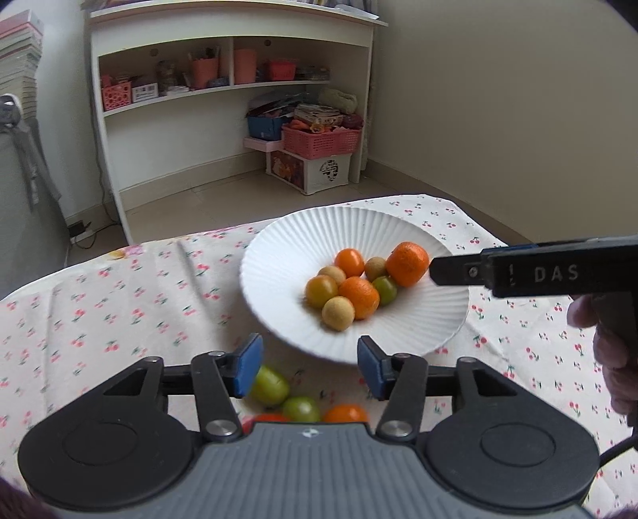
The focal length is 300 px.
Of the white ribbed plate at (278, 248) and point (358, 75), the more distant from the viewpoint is point (358, 75).
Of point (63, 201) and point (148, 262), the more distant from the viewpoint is point (63, 201).
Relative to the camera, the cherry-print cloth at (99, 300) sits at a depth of 10 inches.
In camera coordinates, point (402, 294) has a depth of 11 inches.
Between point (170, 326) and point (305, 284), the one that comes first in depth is point (170, 326).
